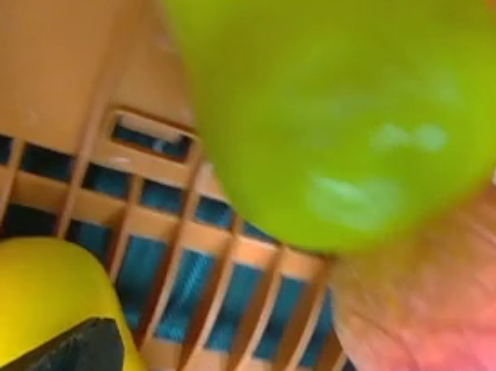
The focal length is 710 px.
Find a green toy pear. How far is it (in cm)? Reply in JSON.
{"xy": [353, 78], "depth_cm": 14.3}
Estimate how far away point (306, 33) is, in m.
0.143
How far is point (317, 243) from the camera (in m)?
0.166
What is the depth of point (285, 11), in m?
0.145
